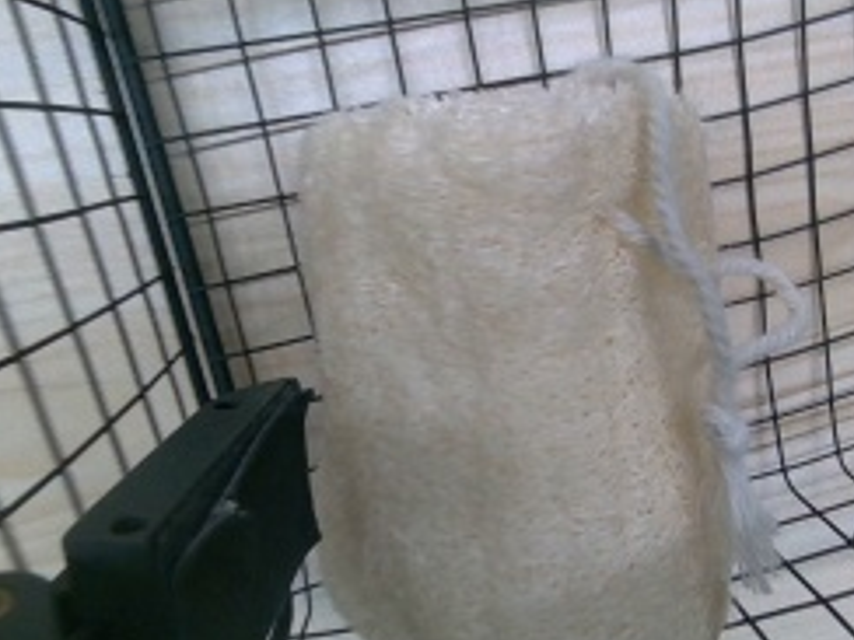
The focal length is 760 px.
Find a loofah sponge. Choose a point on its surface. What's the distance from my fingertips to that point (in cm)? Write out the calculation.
Where the fingertips would meet: pixel (579, 425), depth ≈ 11.4 cm
Loofah sponge: pixel (523, 491), depth ≈ 9.1 cm
Ahead = object depth − fingertip depth = 9.1 − 11.4 = -2.3 cm
Right of the fingertips ≈ -0.9 cm
Down from the fingertips ≈ 0.6 cm
Straight-line distance = √(ahead² + right² + down²) = √((-2.3)² + (-0.9)² + 0.6²) = 2.5 cm
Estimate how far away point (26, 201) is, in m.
0.133
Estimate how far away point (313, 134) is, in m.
0.084
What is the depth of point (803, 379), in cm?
16.5
